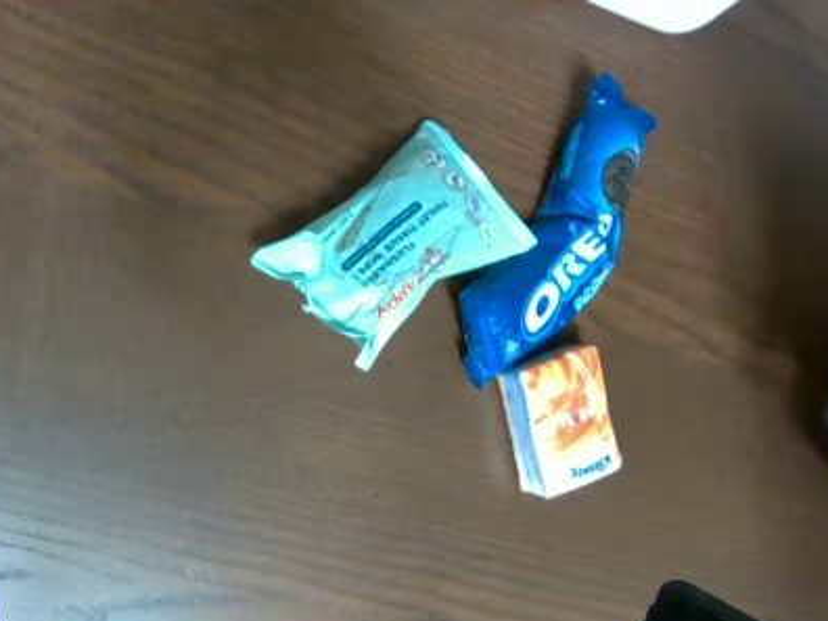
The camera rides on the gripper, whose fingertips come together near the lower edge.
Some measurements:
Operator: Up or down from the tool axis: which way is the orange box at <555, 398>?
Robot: down
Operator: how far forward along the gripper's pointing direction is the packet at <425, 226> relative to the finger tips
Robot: about 24.7 centimetres
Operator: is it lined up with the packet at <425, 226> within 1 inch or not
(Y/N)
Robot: N
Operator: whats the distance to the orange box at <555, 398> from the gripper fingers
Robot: about 29.6 centimetres
